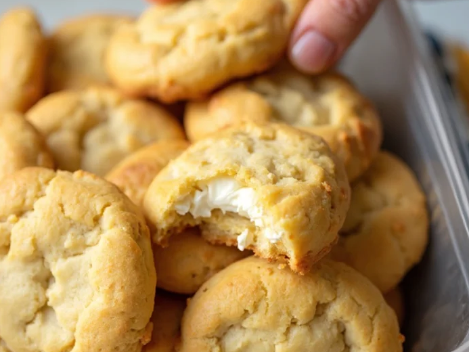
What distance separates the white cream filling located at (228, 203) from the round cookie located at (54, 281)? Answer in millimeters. 54 millimeters.
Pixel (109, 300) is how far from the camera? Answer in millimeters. 276 millimeters.
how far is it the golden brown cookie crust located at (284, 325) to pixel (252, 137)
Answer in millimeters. 56 millimeters.
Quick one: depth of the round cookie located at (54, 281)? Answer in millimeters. 292 millimeters.
